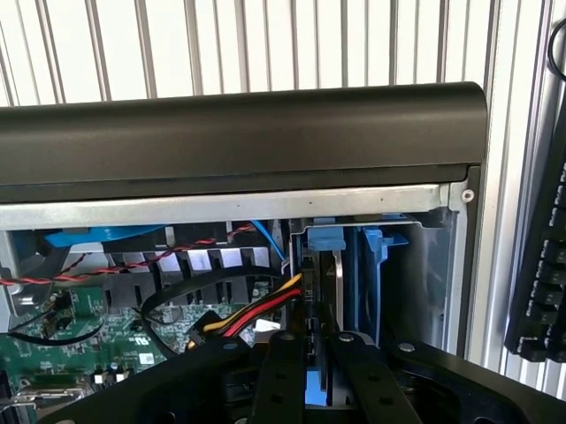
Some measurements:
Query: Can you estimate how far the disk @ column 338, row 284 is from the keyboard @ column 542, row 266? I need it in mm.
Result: Around 241mm, point to point.
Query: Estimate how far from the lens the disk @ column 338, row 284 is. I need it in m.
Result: About 0.170m from the camera.
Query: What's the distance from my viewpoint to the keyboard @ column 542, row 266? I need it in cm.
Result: Somewhere near 30.2cm.
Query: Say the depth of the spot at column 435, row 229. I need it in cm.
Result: Its depth is about 17.2cm.
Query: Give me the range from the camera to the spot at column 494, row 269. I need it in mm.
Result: It's roughly 334mm from the lens.
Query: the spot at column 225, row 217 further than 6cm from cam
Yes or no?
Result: yes
